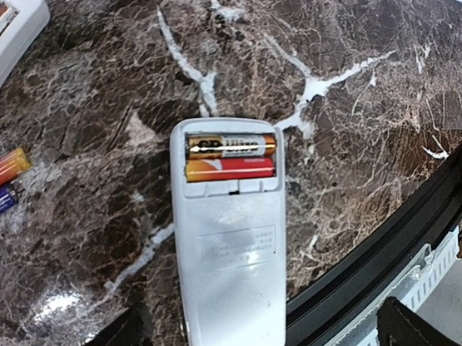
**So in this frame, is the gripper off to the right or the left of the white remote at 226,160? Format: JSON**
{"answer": "right"}

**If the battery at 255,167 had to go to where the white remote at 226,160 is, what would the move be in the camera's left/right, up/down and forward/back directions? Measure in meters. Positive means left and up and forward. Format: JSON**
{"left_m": 0.013, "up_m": 0.003, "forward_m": -0.006}

